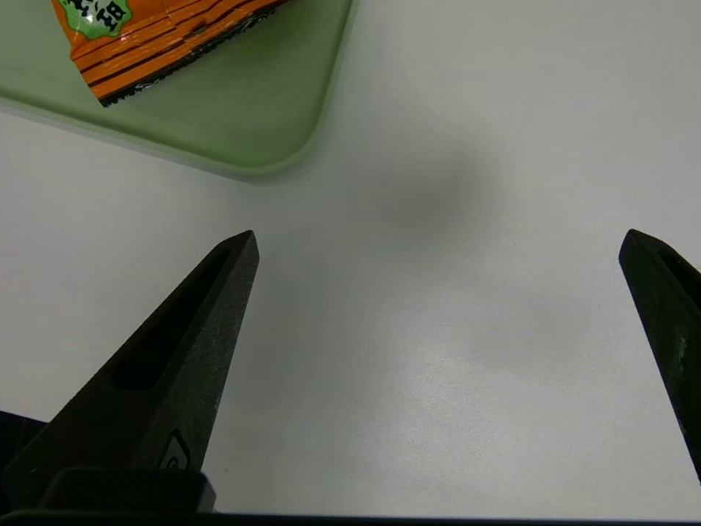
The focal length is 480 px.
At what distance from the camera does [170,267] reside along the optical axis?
23.8 cm

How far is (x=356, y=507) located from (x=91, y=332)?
0.157 meters

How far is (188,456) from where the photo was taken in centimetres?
8.3

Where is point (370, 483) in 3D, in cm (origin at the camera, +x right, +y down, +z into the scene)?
(1.1, 11.2, 23.9)

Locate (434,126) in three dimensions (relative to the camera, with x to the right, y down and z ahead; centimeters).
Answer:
(4.1, -6.6, 22.7)

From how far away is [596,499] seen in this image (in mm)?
233

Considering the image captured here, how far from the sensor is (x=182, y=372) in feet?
0.258

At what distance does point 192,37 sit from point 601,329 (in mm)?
231

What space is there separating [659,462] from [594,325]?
8.2 cm

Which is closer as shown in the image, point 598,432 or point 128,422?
point 128,422

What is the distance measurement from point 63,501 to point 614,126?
0.250 meters

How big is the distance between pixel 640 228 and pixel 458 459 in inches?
5.86

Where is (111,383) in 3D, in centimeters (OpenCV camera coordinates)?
(-3.6, 1.9, 7.6)

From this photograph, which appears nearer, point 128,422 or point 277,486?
point 128,422

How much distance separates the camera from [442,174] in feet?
0.748

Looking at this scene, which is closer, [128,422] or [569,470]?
[128,422]

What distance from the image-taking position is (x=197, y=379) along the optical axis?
0.086m

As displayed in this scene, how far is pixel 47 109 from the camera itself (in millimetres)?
234

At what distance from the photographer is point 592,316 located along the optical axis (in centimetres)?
22.8

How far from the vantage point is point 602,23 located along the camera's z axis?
219 millimetres

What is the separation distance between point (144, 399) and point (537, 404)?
20.9 centimetres
